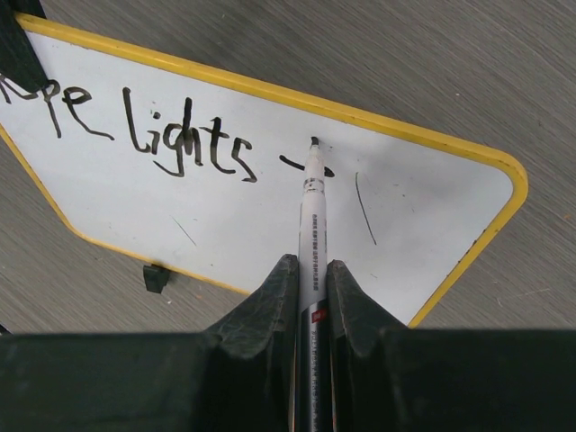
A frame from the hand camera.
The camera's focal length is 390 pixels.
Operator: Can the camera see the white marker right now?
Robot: Yes.
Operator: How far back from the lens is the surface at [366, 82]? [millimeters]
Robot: ~338mm.
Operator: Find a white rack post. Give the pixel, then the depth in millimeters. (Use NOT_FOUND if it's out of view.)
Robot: NOT_FOUND
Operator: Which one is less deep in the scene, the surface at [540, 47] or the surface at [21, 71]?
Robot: The surface at [21, 71].
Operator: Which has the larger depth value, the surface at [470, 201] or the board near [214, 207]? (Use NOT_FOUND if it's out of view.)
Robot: The board near [214, 207].
